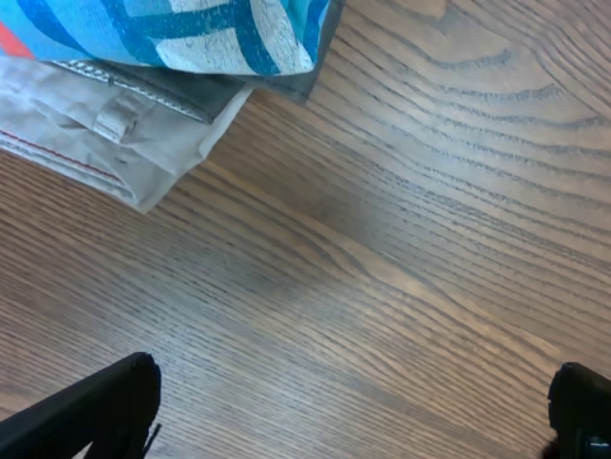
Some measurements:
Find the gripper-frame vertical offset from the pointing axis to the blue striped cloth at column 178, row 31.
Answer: 2.8 inches up
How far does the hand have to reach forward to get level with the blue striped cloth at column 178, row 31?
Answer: 2.2 inches
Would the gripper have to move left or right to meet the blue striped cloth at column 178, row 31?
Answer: left
